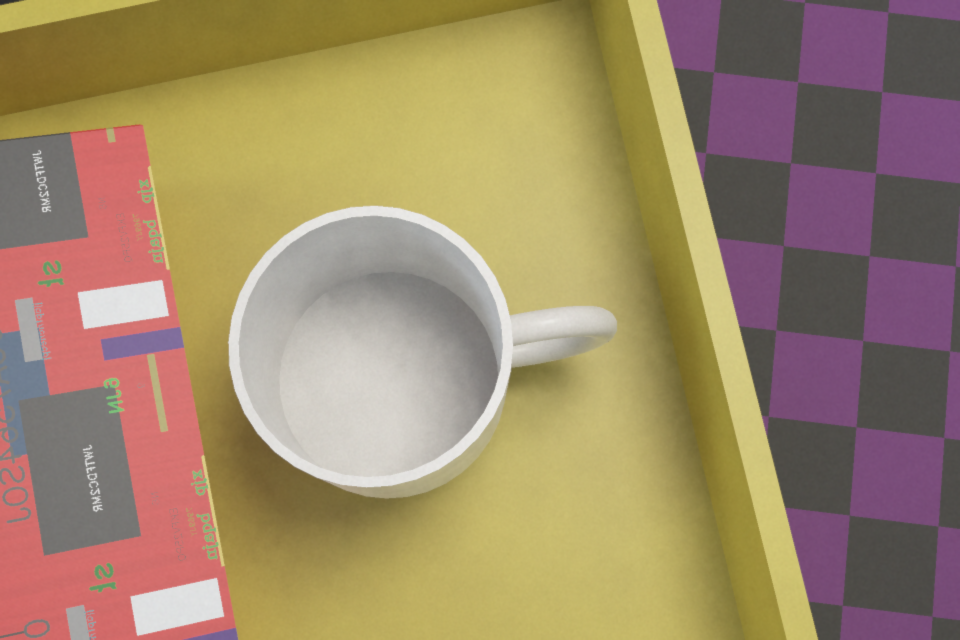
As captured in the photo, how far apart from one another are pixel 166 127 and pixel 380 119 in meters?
0.081

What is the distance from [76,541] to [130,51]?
17.8 cm

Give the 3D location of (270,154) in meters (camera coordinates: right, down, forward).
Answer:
(-0.079, -0.063, 0.520)

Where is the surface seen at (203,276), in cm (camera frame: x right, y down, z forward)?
(-10.3, -1.6, 51.2)

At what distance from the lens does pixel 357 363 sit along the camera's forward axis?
50.3 centimetres

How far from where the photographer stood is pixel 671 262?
0.477 m

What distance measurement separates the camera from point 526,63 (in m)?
0.526

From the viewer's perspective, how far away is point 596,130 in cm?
52.2

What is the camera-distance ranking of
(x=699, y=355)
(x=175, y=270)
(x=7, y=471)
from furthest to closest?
(x=175, y=270)
(x=699, y=355)
(x=7, y=471)

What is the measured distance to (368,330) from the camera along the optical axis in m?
0.505

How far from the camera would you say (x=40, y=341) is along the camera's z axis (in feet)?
1.407

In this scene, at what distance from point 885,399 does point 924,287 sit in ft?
0.149

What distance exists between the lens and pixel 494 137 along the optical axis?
0.521 metres

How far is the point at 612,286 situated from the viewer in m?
0.512

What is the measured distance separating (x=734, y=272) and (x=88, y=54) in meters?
0.247

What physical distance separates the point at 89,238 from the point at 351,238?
8.3cm

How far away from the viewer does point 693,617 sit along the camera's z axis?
49.2 cm

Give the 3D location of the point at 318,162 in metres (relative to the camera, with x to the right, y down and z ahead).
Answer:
(-0.061, -0.059, 0.519)

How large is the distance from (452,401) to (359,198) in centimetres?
8.5

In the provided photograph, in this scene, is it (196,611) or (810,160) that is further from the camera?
(810,160)

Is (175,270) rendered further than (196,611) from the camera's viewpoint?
Yes

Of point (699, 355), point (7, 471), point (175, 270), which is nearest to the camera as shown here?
point (7, 471)
